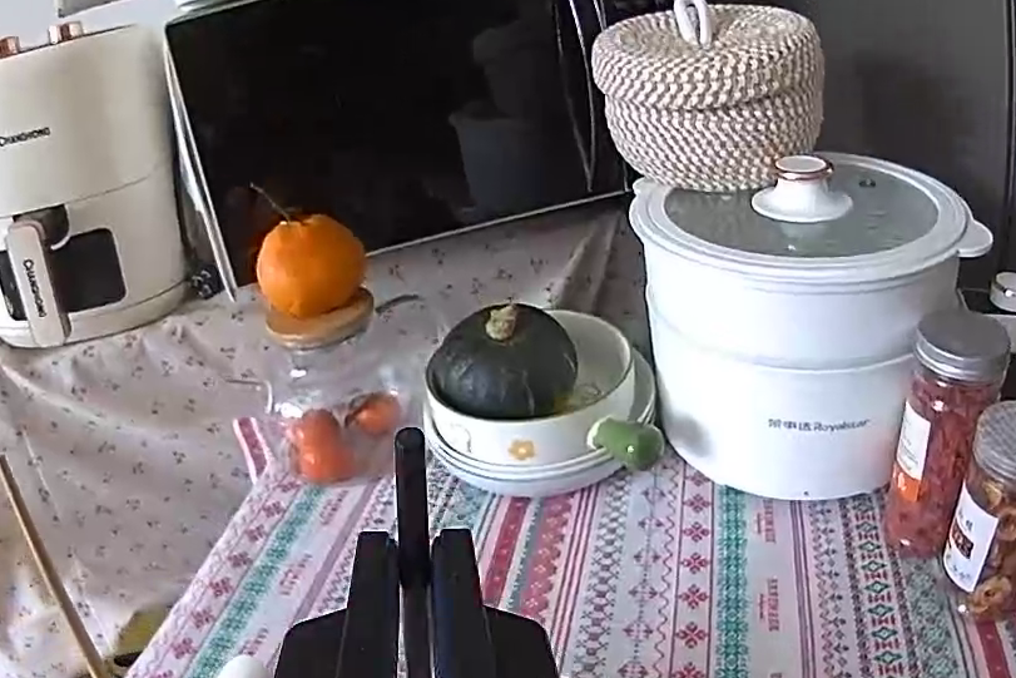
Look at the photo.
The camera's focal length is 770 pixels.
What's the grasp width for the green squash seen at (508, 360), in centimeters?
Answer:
10.3 centimeters
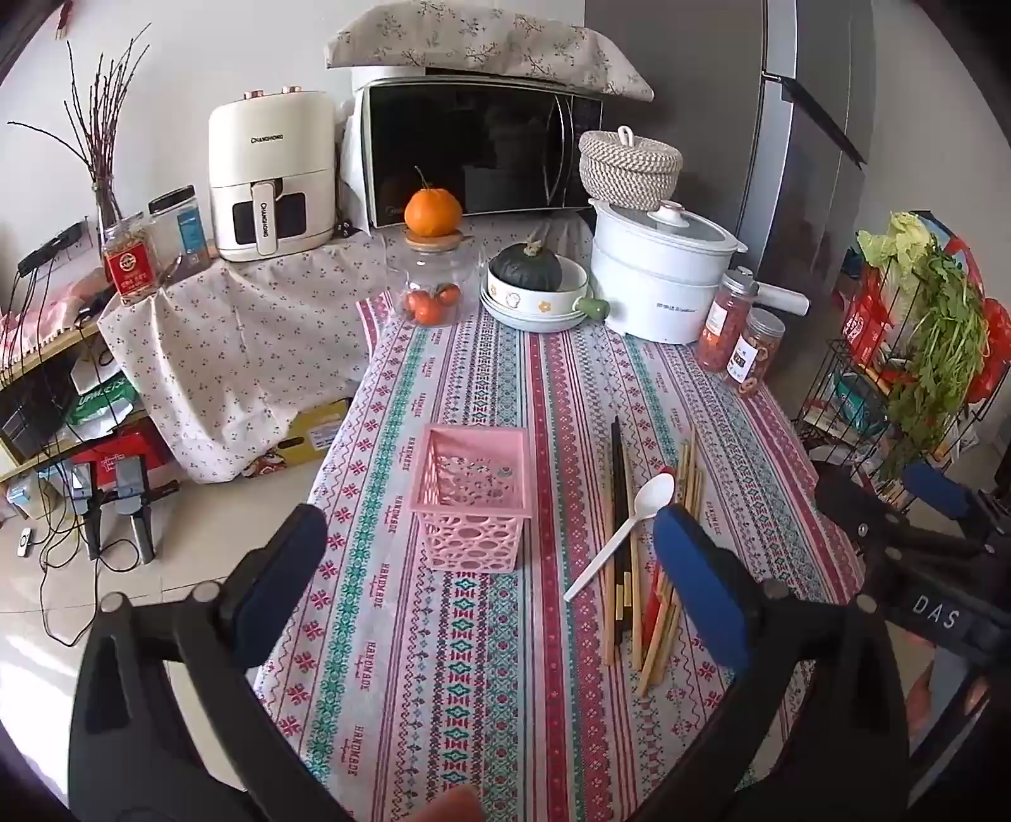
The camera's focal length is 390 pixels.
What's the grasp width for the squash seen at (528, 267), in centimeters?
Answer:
10.1 centimeters
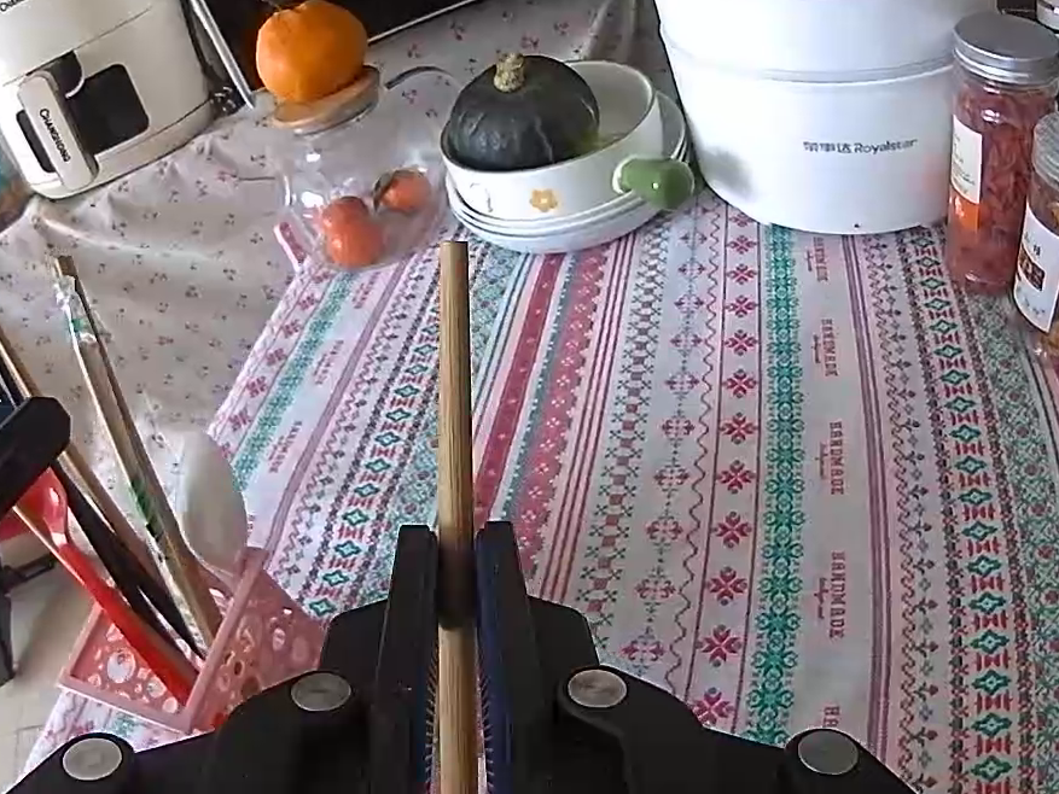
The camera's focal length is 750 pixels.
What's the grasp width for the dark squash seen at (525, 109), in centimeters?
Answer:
9.6 centimeters
